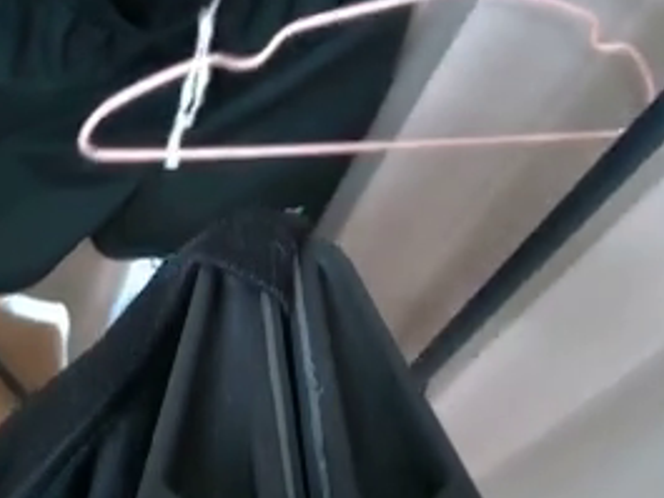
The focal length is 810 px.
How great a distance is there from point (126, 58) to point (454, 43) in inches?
10.90

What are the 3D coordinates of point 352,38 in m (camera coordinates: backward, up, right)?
(-0.696, 0.176, 0.013)

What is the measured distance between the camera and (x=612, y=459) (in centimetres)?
85.3

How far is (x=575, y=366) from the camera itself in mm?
822

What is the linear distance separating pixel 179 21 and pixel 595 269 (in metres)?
0.418

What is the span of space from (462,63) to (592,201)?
28.2 cm

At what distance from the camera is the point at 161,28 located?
0.661 meters

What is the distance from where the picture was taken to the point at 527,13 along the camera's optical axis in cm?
66.1

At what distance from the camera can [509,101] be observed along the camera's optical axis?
0.714m

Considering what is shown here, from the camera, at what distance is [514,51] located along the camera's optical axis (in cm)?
68.6

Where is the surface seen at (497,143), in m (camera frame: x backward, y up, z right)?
(-0.743, 0.091, 0.140)

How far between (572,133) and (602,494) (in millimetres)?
411

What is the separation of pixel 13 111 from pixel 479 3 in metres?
0.403

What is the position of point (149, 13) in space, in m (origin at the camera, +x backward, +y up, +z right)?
(-0.661, 0.194, -0.152)

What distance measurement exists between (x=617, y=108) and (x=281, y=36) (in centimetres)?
26.7

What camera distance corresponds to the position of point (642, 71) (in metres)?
0.635

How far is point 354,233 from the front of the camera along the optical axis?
92.9 cm

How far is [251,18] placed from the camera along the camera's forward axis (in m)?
0.674
